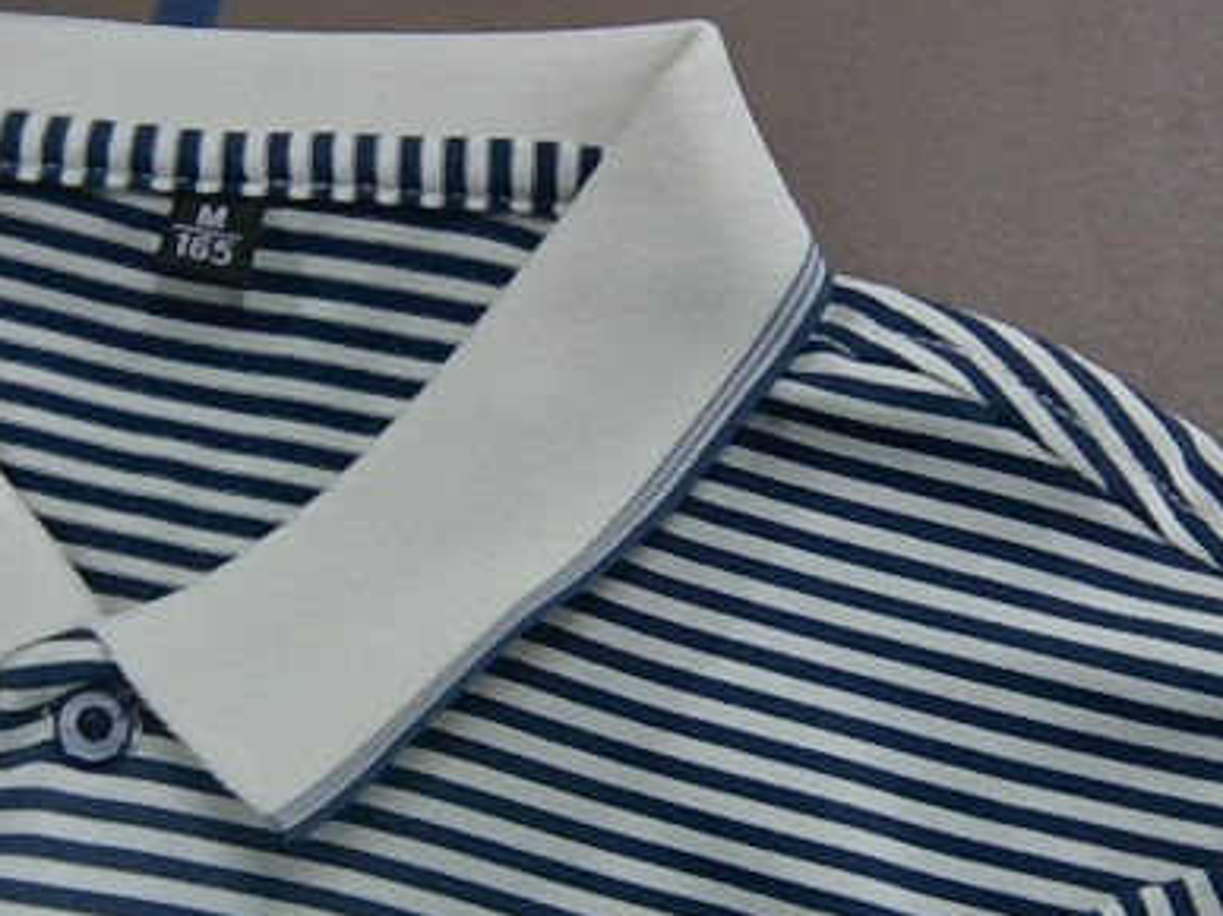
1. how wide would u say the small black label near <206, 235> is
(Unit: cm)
1.3
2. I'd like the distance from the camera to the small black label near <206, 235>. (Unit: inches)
8.7
